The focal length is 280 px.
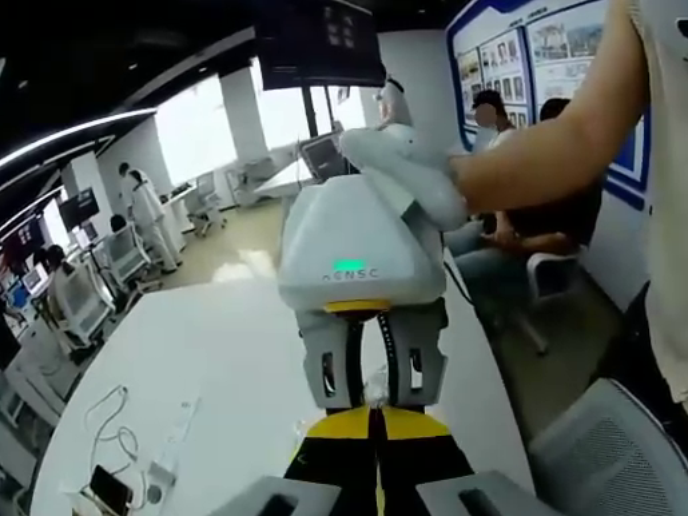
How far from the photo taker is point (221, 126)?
439.3 cm

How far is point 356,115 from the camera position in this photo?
415.7 cm

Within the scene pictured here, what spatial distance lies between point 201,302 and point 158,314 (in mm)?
197

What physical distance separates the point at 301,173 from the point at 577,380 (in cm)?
251.3

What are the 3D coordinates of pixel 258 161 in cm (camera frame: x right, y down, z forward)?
(-146.1, -162.5, 442.0)

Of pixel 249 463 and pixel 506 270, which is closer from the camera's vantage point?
pixel 249 463

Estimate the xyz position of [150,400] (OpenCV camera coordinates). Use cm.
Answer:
(-46.7, 31.6, 48.3)

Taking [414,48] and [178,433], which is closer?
[178,433]

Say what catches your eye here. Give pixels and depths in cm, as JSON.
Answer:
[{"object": "table", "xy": [238, 356], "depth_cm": 57.0}]

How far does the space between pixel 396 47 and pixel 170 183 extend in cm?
483.8

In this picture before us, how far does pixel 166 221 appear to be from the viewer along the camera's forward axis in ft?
10.719

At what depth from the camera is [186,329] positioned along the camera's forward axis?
0.702m

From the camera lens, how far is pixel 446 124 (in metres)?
3.997

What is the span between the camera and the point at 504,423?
0.309 m

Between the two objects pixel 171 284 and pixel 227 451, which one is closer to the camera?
pixel 227 451

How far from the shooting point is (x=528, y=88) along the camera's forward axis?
1678 millimetres

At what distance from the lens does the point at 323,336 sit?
131 millimetres

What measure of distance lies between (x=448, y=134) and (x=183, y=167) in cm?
486.4
